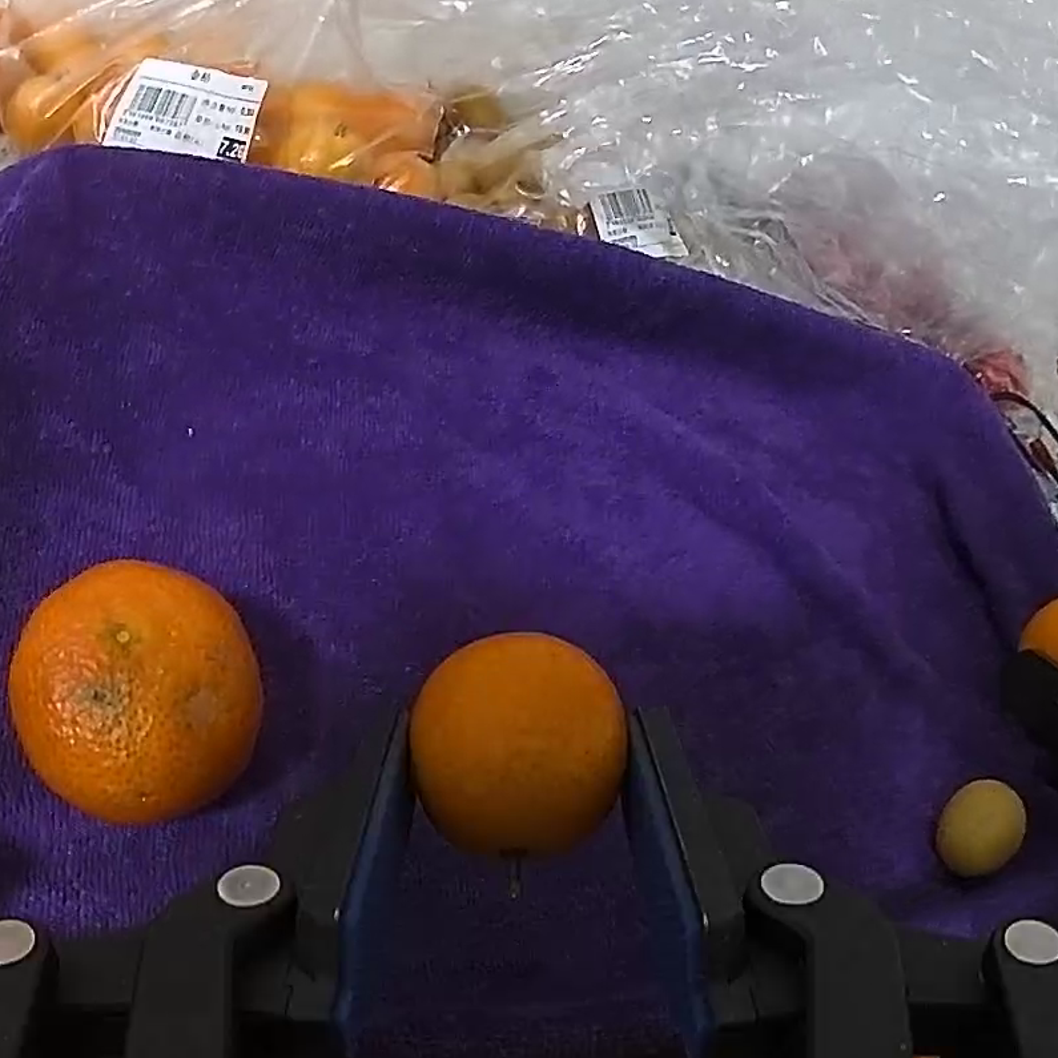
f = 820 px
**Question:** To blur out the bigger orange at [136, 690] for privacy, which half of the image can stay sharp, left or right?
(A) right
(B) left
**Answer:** A

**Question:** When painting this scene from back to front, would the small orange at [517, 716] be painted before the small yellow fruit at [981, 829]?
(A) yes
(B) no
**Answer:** B

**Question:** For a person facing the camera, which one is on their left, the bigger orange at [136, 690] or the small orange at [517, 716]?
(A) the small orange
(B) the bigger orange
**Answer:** A

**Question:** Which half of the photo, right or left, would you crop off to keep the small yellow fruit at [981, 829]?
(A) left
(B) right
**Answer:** A

